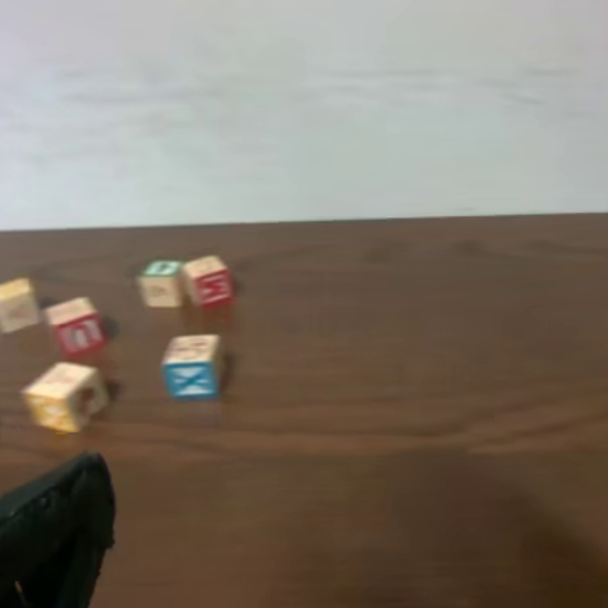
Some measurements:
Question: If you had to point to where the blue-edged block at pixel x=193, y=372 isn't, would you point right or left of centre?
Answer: Right.

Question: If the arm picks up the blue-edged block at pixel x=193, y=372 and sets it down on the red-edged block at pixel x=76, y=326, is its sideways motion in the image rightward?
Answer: No.

